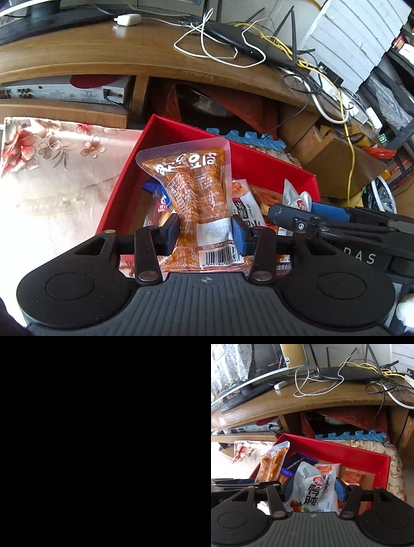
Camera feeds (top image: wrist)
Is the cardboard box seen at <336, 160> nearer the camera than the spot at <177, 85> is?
nope
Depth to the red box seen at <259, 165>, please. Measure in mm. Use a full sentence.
Measured from the camera, the red box seen at <259, 165> is 301 millimetres away.
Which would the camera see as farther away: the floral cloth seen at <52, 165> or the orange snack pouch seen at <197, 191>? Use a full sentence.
Seen from the camera, of the floral cloth seen at <52, 165> and the orange snack pouch seen at <197, 191> the further one is the floral cloth.
